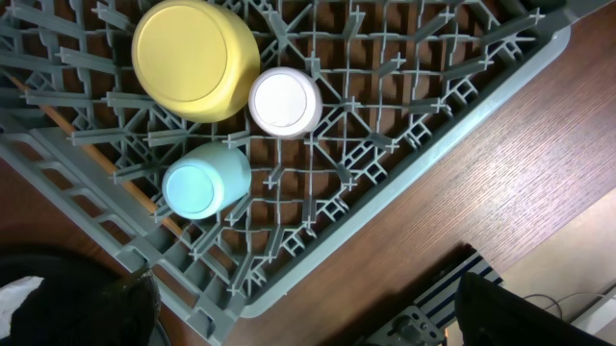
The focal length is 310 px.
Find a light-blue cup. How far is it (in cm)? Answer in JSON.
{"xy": [206, 181], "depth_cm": 27.8}
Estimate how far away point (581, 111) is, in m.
0.360
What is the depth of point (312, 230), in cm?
38.6
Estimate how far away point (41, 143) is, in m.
0.322
